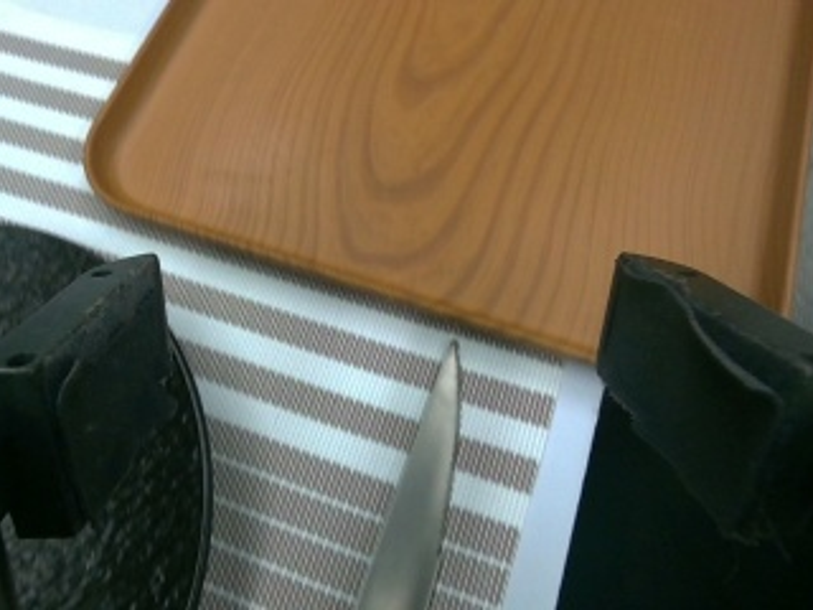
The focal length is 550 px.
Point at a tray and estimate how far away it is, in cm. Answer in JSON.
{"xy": [433, 148], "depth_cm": 22.5}
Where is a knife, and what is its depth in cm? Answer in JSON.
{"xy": [402, 570], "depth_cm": 16.9}
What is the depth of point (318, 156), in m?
0.227
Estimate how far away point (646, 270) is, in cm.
9.0
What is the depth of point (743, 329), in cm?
7.3
